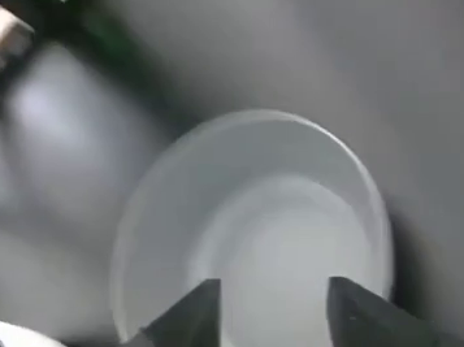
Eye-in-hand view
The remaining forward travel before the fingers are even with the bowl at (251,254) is 15.8 centimeters.
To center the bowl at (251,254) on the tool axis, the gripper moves 0.1 centimeters to the right and 6.2 centimeters down.
